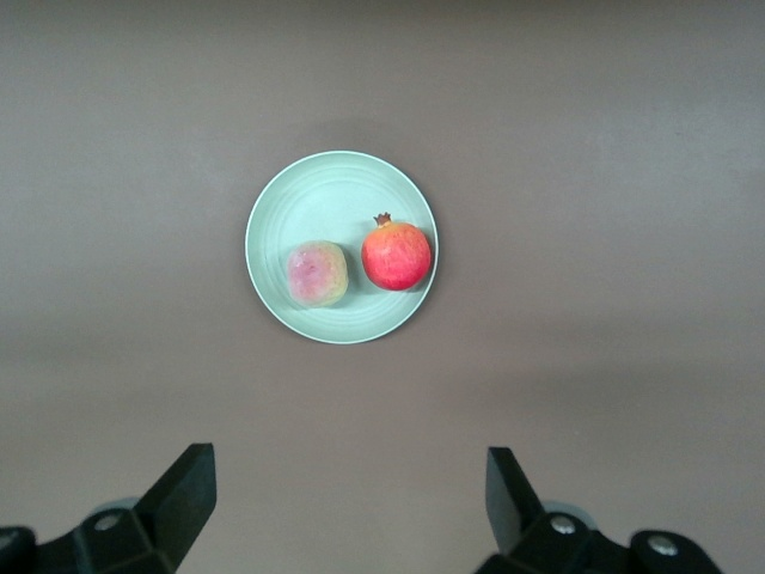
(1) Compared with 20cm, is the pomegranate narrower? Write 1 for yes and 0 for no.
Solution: 1
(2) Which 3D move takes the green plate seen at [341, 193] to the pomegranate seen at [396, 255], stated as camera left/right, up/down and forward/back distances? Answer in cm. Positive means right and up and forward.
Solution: 6.4, -7.9, -6.1
